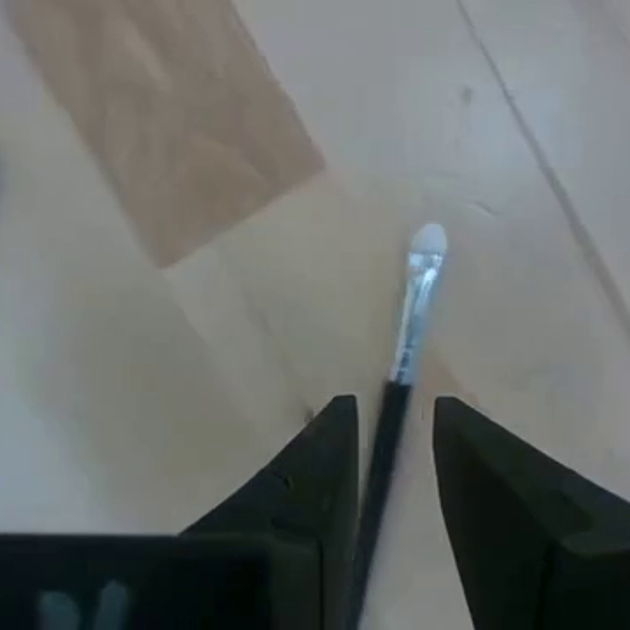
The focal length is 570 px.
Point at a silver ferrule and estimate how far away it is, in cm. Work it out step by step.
Position in the image: (422, 265)
Opposite edges: (406, 383), (426, 253)
Span in pixels = sqrt((426 - 406)**2 + (383 - 253)**2) = 132 px
True span ~ 3.1 cm
Distance = focal length * true span / span in pixels = 570 * 3.1 / 132 = 13.4 cm
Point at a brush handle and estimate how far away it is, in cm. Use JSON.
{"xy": [396, 394], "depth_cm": 13.5}
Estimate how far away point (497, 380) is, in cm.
13.4
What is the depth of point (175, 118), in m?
0.13
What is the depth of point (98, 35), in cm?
13.0
